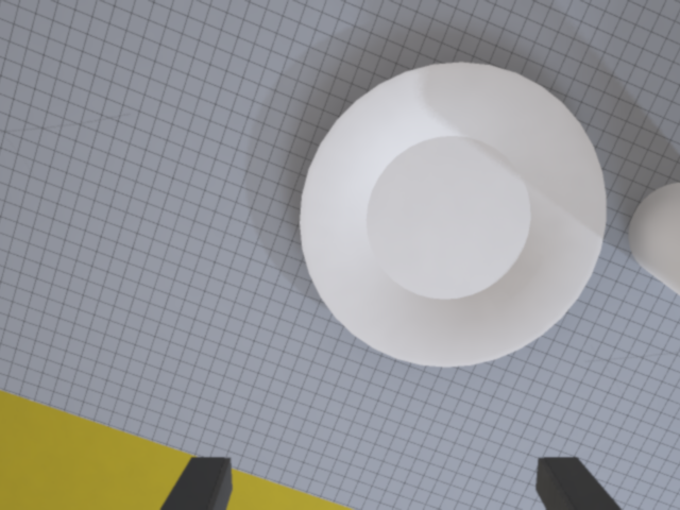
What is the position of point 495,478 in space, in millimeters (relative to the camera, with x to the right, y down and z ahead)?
(90, 129, 313)

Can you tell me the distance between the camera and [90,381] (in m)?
0.299

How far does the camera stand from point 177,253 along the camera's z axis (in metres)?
0.285

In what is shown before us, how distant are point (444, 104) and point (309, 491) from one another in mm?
225

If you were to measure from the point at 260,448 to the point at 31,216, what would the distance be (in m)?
0.174

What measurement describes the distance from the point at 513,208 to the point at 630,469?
17.0 cm

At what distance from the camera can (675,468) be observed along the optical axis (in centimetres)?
31.3

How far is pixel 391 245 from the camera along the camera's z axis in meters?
0.280

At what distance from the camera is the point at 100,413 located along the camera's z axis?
0.303 metres

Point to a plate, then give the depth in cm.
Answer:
[453,215], 27.7 cm

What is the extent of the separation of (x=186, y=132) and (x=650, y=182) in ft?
0.777

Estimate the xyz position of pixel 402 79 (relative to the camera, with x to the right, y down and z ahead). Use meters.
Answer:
(0.029, -0.081, 0.252)

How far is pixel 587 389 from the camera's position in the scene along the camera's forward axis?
0.992 feet

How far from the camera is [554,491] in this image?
0.403 feet

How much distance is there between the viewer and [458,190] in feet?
0.902
